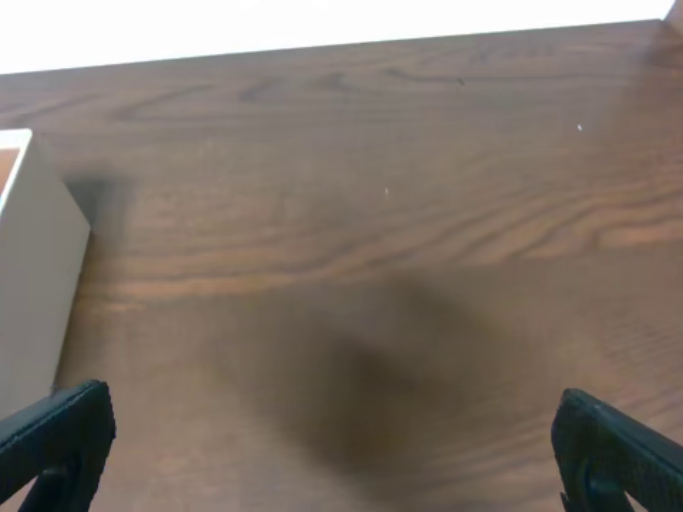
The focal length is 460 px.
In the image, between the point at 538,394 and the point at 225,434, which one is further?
the point at 538,394

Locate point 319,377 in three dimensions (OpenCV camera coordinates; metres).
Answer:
(-0.015, 0.081, 0.309)

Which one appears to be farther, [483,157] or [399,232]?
[483,157]

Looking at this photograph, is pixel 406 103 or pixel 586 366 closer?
pixel 586 366

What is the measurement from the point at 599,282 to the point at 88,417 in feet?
1.21

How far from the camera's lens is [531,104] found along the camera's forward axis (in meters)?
0.50

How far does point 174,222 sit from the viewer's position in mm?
389

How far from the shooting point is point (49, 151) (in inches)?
17.38

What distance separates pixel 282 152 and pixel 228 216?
9.3 centimetres

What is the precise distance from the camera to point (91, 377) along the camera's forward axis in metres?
0.30

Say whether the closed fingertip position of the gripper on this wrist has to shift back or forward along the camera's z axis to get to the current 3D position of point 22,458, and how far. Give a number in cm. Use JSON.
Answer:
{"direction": "back", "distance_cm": 2.6}

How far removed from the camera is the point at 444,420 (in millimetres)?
294

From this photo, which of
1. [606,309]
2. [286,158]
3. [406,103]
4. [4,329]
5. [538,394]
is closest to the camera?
[4,329]

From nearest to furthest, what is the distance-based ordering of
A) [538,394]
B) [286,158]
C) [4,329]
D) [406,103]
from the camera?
[4,329] → [538,394] → [286,158] → [406,103]

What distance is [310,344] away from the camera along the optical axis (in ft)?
1.06

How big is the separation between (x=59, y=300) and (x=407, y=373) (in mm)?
249

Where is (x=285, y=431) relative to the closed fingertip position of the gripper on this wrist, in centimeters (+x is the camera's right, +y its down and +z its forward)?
(-3.2, 7.5, 19.2)

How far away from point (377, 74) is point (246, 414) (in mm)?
403

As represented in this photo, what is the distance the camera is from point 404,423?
0.29 meters

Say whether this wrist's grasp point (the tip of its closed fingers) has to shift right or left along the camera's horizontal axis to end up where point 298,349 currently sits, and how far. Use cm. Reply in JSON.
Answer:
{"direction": "left", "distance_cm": 2.7}

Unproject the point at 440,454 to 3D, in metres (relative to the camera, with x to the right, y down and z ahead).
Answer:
(0.060, 0.120, 0.281)

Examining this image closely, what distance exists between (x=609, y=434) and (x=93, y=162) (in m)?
0.47

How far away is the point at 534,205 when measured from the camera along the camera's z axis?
0.41 meters

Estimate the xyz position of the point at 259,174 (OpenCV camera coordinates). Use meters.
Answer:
(-0.076, -0.076, 0.427)

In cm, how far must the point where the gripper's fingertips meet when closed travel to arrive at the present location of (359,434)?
20.7

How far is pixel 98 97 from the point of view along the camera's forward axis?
49.7 cm

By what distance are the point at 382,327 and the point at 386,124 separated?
23.5cm
